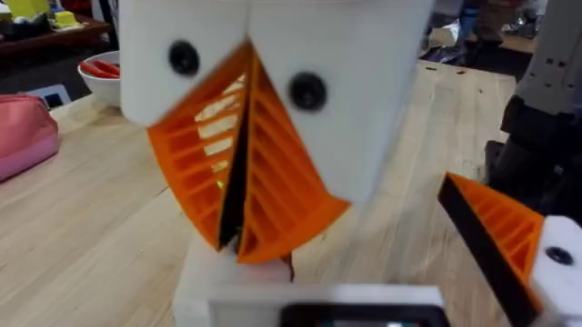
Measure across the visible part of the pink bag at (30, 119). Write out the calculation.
True span ~ 10.2 cm
Edges: (30, 94), (30, 167)
Span in the image = 167 - 94 = 73 px
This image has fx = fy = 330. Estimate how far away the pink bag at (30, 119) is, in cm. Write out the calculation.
Distance from the camera = focal length * true span / span in the image = 330 * 10.2 / 73 = 46.1 cm
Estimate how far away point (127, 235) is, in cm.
36.2
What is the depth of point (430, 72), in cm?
81.9
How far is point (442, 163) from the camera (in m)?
0.499
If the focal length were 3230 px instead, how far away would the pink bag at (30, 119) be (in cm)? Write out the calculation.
Distance from the camera = focal length * true span / span in the image = 3230 * 10.2 / 73 = 451.3 cm
